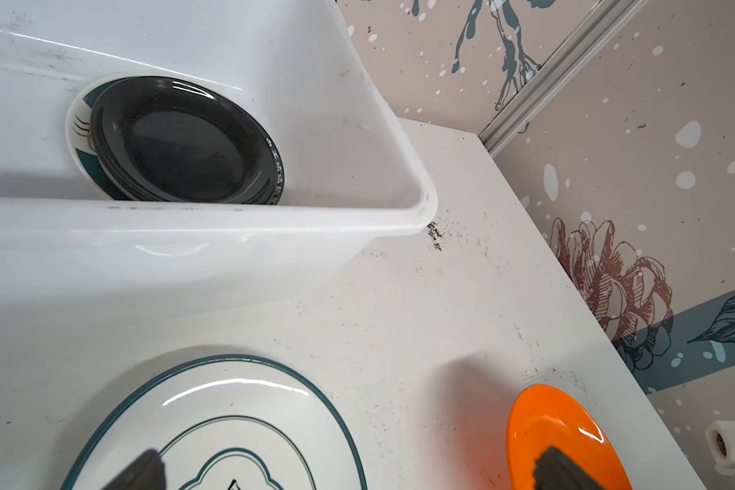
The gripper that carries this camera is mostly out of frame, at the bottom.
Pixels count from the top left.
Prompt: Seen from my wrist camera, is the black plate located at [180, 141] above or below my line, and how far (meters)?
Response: 0.017 m up.

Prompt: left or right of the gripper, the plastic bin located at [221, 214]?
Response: Left.

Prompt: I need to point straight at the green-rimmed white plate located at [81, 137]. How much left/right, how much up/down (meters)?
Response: 0.206 m to the left / 0.029 m up.

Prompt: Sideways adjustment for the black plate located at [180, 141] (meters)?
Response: 0.147 m to the left.

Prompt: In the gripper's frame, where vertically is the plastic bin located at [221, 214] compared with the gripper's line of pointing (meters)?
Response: 0.027 m up.

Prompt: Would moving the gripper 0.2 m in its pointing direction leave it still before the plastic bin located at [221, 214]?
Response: No.

